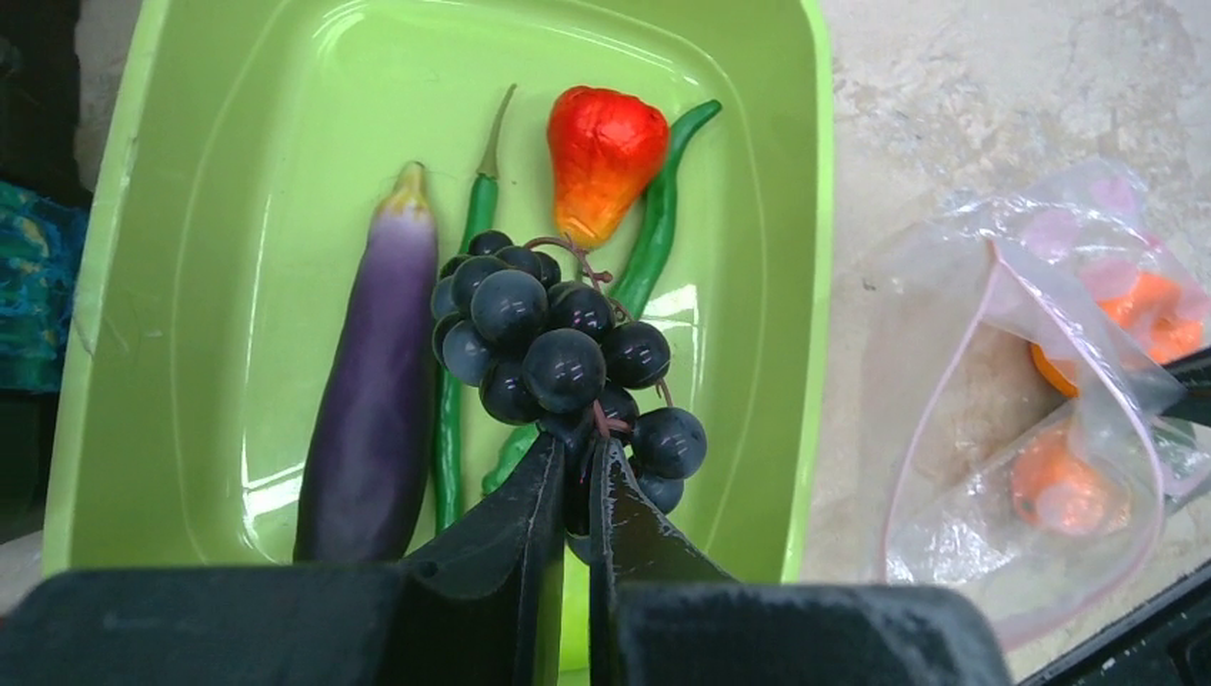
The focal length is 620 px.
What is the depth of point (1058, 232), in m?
0.34
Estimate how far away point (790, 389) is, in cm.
27.6
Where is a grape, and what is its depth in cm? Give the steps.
Position in the image: (550, 350)
Edges: (534, 340), (593, 399)
Span in the image = sqrt((593 - 534)^2 + (399 - 340)^2) = 83 px
Physical span: about 1.8 cm
Distance from the camera = focal length * physical span / span in the image = 620 * 1.8 / 83 = 13.4 cm
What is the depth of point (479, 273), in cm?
15.3
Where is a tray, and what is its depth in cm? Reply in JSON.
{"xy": [243, 186], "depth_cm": 28.4}
